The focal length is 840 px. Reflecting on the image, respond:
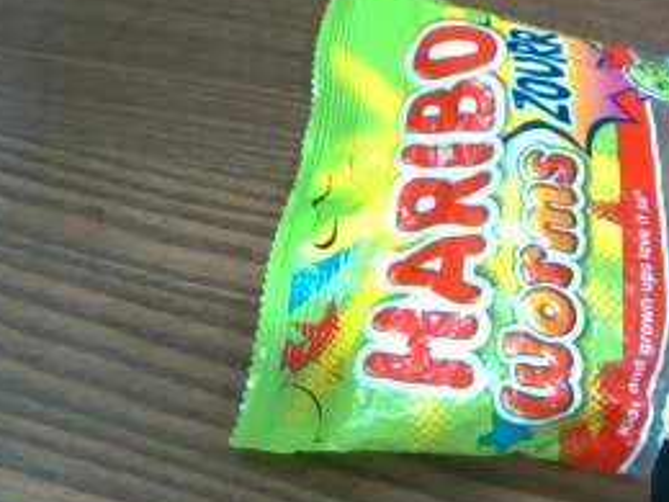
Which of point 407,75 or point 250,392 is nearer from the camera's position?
point 250,392

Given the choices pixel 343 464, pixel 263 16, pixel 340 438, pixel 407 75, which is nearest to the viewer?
pixel 340 438

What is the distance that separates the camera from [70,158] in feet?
0.713

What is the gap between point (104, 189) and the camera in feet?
0.709

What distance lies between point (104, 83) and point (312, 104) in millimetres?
60

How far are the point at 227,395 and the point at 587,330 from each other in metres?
0.083

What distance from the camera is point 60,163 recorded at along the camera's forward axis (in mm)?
216

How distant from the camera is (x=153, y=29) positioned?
238 millimetres

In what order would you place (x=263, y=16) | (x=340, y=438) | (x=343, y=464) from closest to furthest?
(x=340, y=438) → (x=343, y=464) → (x=263, y=16)

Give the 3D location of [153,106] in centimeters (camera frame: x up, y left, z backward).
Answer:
(4.0, 5.1, -22.8)

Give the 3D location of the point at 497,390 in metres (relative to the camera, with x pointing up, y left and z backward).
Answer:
(-0.028, -0.033, -0.181)

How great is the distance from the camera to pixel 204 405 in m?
0.200

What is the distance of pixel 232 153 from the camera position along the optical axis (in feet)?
0.748

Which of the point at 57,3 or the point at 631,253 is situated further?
the point at 57,3

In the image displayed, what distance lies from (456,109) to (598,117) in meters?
0.034

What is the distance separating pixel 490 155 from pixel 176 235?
3.19 inches

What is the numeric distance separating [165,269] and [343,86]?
0.071 meters

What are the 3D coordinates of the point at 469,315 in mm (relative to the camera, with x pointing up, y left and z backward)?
(-14, -28, -188)

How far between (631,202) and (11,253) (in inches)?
5.88

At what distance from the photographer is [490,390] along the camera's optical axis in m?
0.181

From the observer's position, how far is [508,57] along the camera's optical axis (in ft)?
0.730

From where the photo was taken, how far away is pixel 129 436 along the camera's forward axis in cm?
19.4

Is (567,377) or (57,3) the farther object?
(57,3)
